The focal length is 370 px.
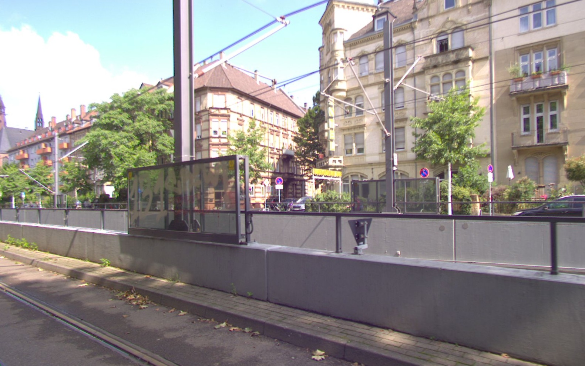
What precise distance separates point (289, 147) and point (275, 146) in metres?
4.31

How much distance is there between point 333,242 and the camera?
1333 cm

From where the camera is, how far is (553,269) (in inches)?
361

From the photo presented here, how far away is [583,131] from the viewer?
23.8m

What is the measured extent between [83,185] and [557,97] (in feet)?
182

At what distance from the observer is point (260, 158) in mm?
29070

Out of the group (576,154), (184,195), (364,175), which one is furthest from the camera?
(364,175)

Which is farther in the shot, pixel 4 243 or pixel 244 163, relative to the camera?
pixel 4 243

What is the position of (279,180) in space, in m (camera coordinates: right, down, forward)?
(-1.05, -0.21, 29.89)

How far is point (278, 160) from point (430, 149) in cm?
4159

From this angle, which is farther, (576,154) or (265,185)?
(265,185)

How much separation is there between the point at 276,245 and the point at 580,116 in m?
22.4

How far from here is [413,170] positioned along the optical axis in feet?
102

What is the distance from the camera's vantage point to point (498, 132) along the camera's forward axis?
88.5 ft

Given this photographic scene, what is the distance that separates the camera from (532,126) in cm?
2567

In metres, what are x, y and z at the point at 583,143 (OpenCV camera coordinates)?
(18.87, -2.47, 23.79)

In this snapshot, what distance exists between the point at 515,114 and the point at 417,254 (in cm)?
2039

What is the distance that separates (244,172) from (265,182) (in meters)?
36.1

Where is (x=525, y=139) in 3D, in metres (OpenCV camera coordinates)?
(16.36, -2.97, 25.84)

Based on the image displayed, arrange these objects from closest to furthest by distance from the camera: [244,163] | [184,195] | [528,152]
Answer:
[244,163] → [184,195] → [528,152]

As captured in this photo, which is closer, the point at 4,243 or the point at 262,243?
the point at 4,243

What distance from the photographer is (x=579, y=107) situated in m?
24.0

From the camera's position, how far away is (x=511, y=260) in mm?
9728
